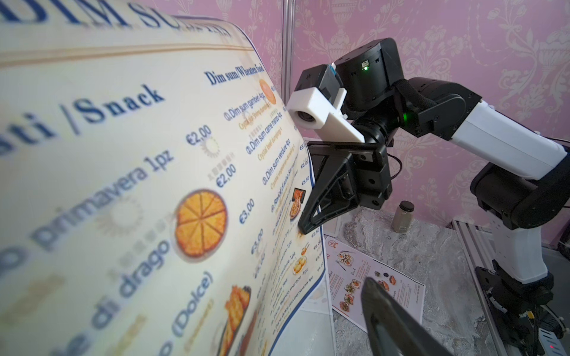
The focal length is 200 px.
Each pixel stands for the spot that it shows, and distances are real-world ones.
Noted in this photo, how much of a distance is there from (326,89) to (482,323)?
680 millimetres

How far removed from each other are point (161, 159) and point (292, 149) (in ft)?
0.361

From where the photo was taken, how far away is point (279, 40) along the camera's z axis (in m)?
0.732

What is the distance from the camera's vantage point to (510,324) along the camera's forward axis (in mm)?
475

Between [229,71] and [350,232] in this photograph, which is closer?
[229,71]

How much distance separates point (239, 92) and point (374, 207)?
190 mm

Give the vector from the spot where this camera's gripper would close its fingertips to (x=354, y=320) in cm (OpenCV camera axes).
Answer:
(17.4, 28.4, 39.2)

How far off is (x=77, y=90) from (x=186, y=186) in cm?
3.6

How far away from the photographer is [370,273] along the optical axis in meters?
0.595

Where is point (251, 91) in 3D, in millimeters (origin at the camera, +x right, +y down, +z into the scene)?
(-19, -48, 121)

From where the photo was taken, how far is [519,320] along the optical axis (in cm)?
47.2

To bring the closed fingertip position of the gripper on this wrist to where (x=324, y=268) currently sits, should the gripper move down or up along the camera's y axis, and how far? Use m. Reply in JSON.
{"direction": "down", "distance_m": 0.068}

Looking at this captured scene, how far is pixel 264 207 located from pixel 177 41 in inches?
3.27

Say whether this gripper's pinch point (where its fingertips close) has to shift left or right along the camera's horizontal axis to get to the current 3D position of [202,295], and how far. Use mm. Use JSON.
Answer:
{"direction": "left", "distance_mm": 29}

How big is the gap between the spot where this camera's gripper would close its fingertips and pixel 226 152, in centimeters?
6.5

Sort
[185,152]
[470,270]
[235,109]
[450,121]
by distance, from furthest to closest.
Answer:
[470,270] > [450,121] > [235,109] > [185,152]

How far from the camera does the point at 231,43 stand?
0.116m

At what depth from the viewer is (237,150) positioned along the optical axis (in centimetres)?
9.5

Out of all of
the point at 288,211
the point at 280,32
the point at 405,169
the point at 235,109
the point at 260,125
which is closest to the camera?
the point at 235,109

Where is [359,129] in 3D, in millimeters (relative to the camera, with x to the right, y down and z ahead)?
(94, -52, 244)

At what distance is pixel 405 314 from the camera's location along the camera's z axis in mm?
70

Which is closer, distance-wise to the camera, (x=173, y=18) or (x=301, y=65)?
(x=173, y=18)

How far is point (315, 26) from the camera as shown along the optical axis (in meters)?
0.719

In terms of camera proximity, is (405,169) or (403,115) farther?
(405,169)

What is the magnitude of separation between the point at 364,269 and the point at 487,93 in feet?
2.041

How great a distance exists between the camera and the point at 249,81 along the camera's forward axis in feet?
0.399

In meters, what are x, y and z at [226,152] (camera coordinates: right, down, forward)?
(-0.025, -0.009, 0.088)
